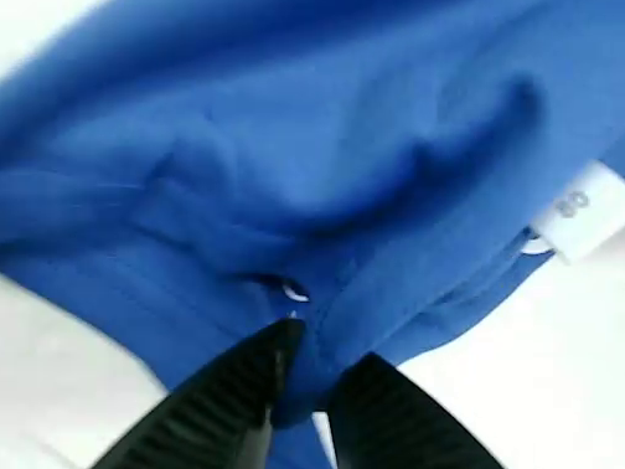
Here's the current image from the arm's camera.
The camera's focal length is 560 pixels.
Q1. In terms of distance to the camera, which is greater: point 163,451 or point 30,207?
A1. Point 30,207.

Q2. depth from camera for point 523,276
(in mm)
A2. 153 mm.

Q3. Using depth, how far is point 30,207 from point 26,151? (in mm)
A3. 14 mm.

Q4. What is the true 3D distance from point 523,276 to point 88,168? (in mm)
A4. 117 mm.

Q5. How far does point 26,151 lie from the point of view of this shot? (in mm)
A5. 142 mm.

